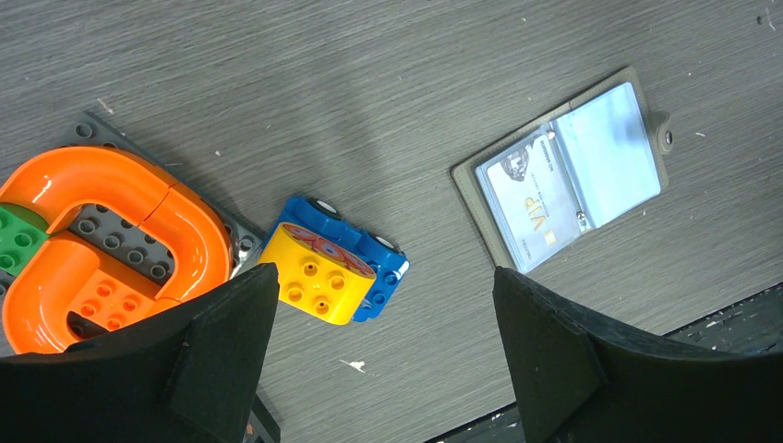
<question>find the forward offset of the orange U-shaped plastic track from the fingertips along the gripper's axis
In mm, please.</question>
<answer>42mm.</answer>
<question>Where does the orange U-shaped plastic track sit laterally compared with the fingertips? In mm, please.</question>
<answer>Left by 184mm.</answer>
